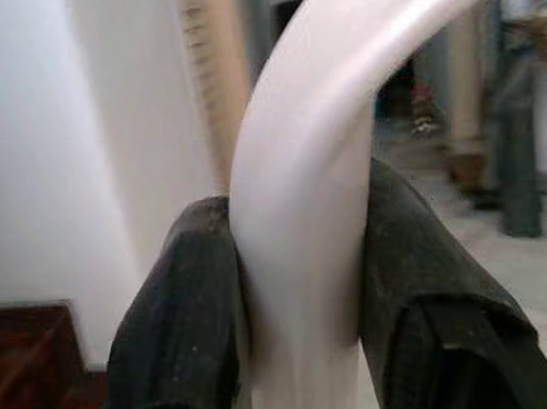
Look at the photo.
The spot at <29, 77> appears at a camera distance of 79.4 centimeters.
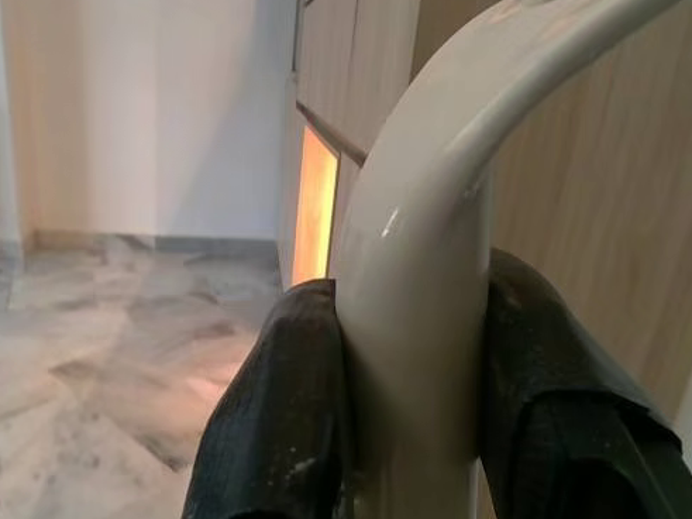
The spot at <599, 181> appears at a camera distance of 66.3 centimeters.
